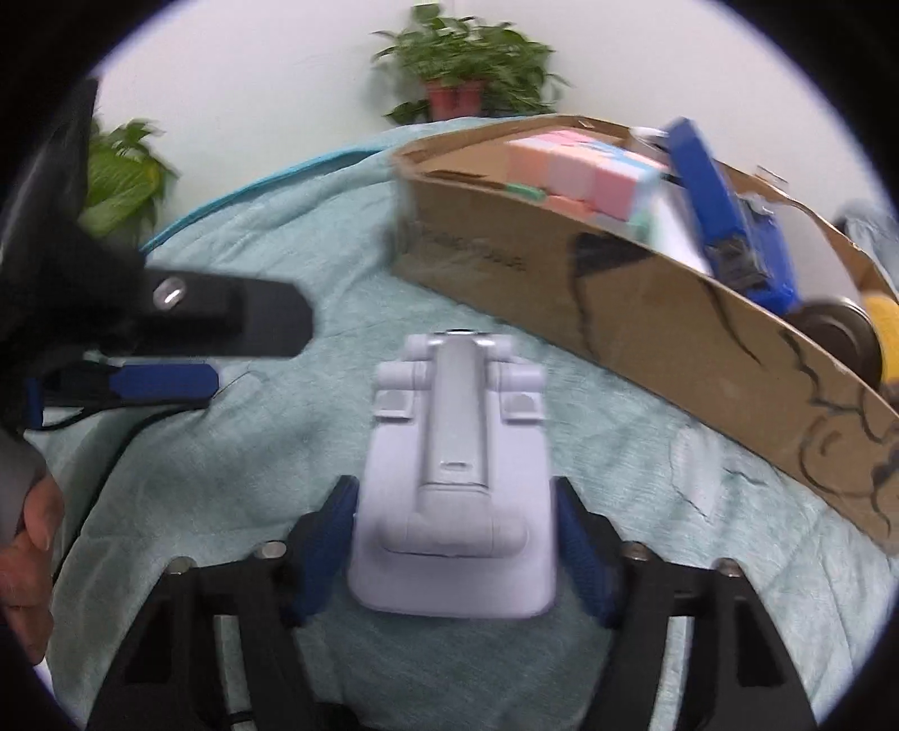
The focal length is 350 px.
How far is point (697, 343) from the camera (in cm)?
10.8
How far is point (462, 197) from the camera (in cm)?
13.5
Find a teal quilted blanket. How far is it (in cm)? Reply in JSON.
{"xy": [236, 450], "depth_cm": 13.9}
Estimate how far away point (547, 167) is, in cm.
10.8
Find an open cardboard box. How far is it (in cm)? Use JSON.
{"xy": [646, 293], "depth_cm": 11.0}
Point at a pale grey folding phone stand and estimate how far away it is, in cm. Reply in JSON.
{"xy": [455, 478], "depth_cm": 10.4}
